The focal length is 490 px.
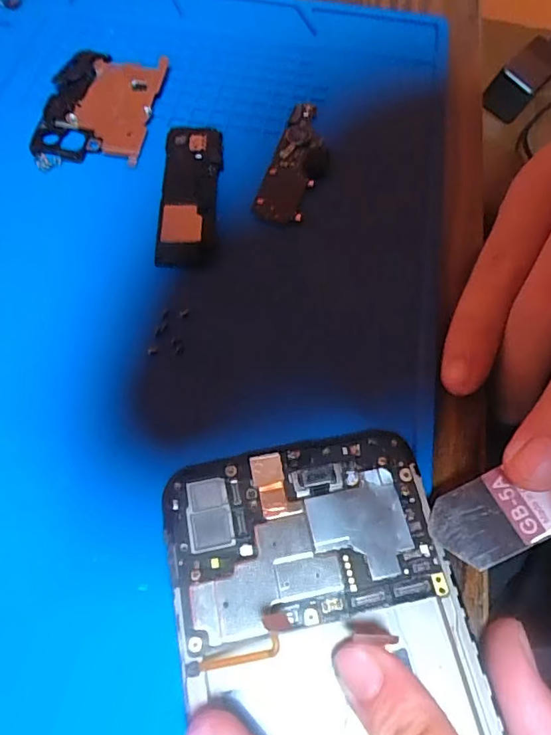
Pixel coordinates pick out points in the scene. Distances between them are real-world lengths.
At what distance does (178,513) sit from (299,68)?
200mm

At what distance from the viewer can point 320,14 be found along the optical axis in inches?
9.47

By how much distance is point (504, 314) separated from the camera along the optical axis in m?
0.151

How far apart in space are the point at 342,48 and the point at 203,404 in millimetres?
185

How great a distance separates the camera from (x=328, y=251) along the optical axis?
183mm

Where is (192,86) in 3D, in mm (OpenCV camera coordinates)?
(-37, -123, 216)

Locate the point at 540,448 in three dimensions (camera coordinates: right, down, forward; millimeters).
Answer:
(67, 20, 124)

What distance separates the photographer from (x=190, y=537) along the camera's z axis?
130 mm

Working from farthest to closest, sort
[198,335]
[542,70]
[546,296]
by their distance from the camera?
[542,70]
[198,335]
[546,296]

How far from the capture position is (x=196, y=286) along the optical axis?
0.170 meters

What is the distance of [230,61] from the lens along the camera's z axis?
22.5 cm

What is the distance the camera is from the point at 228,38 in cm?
23.0

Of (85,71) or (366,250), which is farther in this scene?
(85,71)

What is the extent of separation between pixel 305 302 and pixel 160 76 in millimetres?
125

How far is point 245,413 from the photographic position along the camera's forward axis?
0.501 feet

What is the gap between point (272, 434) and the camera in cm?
14.9

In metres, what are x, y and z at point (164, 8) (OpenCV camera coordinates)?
(-0.054, -0.174, 0.239)

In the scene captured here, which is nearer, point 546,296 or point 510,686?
point 510,686

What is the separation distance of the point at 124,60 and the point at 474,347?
193 millimetres

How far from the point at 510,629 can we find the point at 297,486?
0.064 m

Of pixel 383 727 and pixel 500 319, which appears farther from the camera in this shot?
pixel 500 319

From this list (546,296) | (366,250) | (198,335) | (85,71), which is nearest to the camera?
(546,296)
